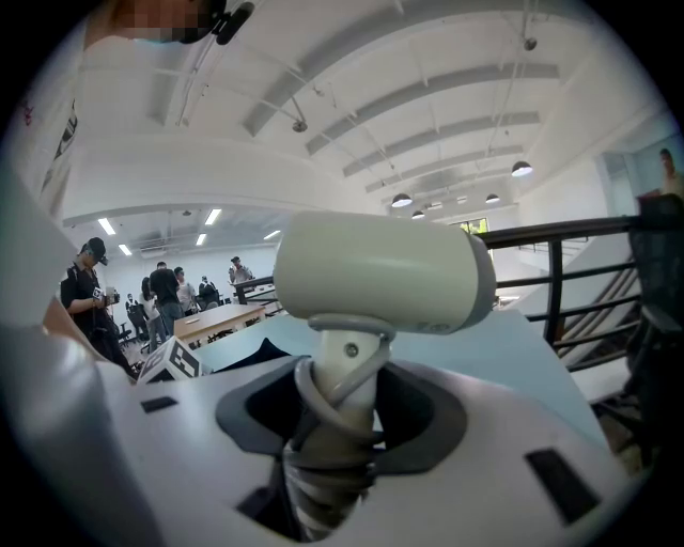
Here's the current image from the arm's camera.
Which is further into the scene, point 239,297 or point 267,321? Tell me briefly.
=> I'd go with point 239,297.
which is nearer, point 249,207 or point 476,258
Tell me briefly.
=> Looks like point 476,258.
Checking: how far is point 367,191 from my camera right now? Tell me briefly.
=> It's about 232.4 in away.
